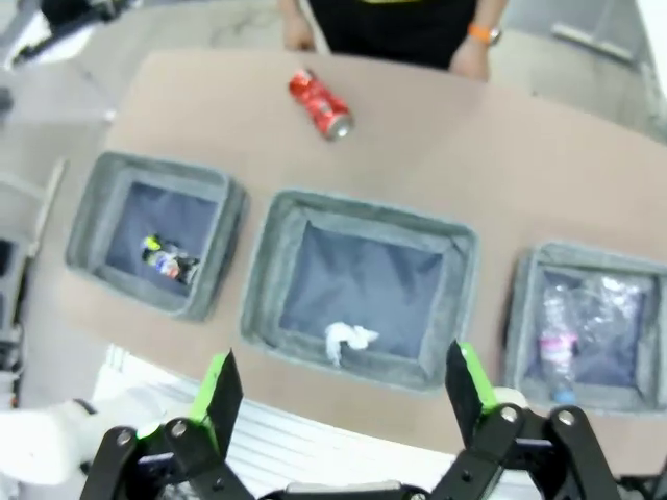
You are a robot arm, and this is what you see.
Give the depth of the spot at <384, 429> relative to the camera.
About 506 mm

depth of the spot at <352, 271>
About 549 mm

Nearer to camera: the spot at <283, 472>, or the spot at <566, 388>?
The spot at <566, 388>

